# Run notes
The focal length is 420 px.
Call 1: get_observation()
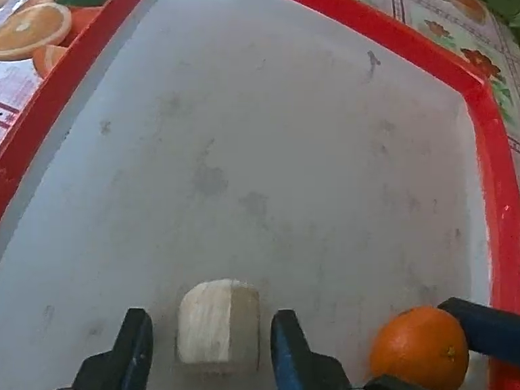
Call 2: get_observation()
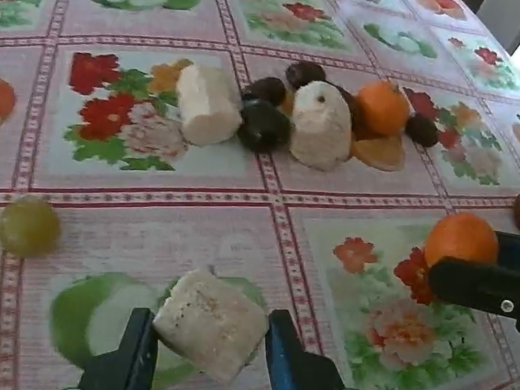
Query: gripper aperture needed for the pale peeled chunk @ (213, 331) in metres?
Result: 0.029 m
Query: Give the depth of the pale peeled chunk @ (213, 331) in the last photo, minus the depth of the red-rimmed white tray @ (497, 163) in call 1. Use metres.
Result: -0.066 m
